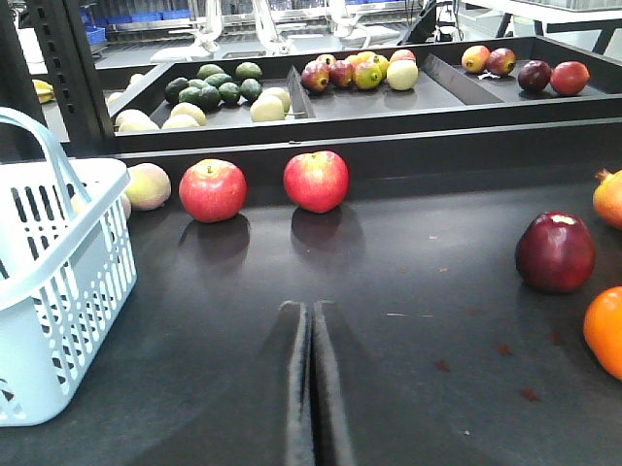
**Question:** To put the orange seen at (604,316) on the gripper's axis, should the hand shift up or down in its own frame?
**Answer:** Down

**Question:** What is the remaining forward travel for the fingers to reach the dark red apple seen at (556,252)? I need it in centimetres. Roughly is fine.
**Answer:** 34 cm

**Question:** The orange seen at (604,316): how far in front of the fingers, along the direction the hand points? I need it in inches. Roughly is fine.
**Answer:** 10 in

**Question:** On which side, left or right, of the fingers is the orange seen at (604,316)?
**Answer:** Right

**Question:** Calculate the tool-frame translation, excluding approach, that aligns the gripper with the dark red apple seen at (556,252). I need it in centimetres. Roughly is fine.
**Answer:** 26 cm to the right, 14 cm down

